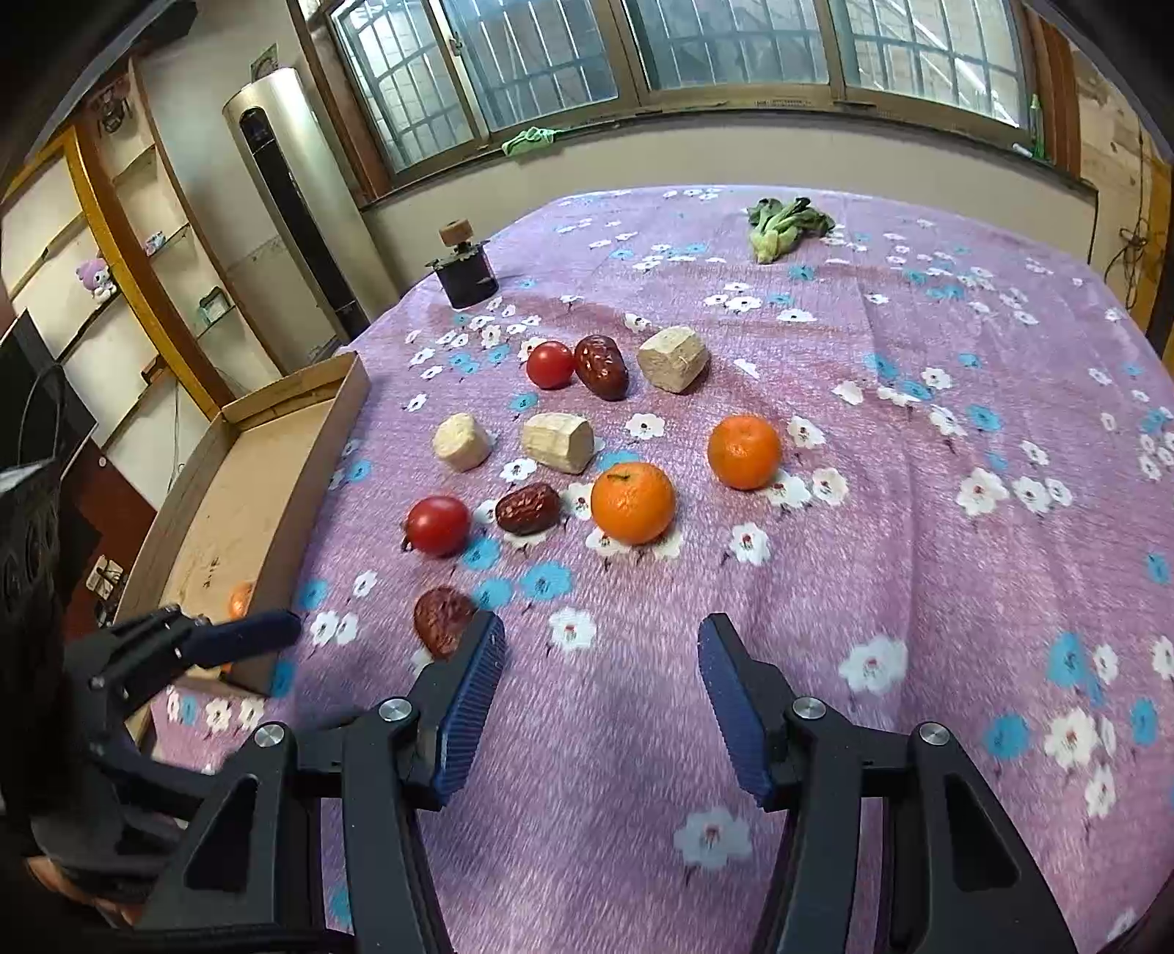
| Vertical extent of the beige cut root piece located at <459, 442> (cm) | 2.2 |
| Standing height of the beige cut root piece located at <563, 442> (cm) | 2.3 |
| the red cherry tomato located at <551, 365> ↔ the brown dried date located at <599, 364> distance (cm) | 3.7 |
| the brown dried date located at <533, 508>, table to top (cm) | 1.6 |
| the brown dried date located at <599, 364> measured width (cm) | 2.9 |
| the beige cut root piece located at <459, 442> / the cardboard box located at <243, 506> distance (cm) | 22.9 |
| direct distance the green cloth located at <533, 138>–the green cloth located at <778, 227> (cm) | 124.3 |
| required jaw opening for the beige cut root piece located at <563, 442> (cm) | 3.8 |
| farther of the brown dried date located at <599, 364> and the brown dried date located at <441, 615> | brown dried date located at <599, 364> |
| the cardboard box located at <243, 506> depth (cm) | 29.6 |
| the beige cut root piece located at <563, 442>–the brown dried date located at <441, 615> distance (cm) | 10.2 |
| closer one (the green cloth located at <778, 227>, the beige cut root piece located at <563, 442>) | beige cut root piece |
